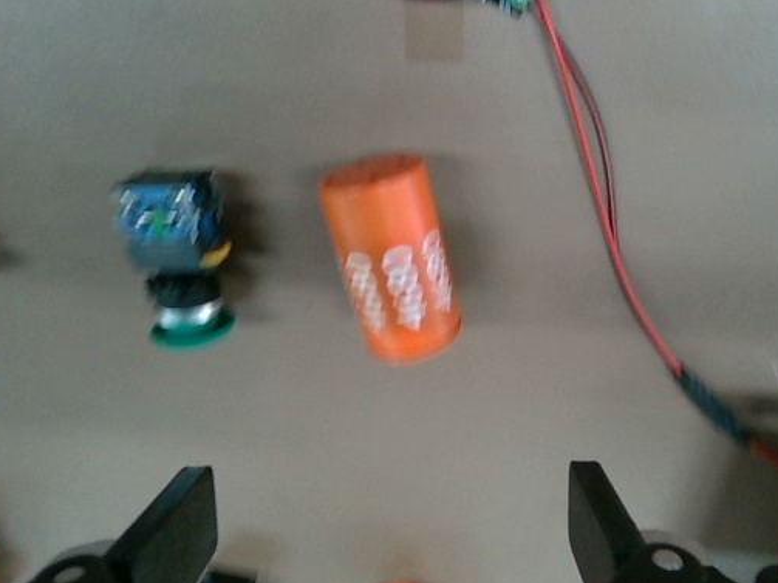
What's the sideways correction so the jaws line up with the orange cylinder at (378,204), in meters? No need to be exact.
0.01 m to the left
Report the distance the orange cylinder at (378,204) lies ahead of the fingertips along the gripper's heading. In meters, please. No need to be exact.
0.08 m
